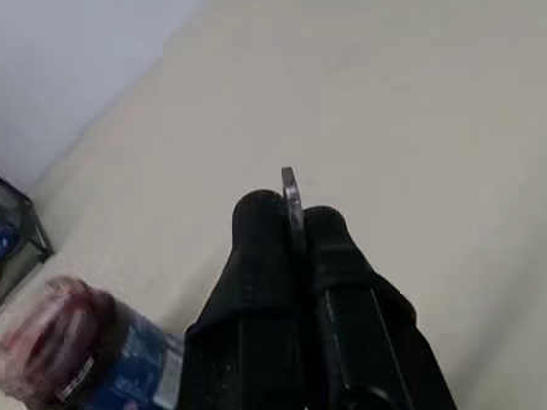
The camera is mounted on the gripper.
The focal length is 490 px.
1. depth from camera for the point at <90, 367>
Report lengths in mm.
196 mm.
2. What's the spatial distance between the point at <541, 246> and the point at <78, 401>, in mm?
192 mm.
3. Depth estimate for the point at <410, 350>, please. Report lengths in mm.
67 mm.
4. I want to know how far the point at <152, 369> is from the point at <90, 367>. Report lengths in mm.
30 mm.
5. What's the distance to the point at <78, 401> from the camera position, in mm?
194 mm.
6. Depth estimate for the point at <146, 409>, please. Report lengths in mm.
215 mm.
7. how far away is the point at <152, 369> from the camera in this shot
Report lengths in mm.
216 mm.
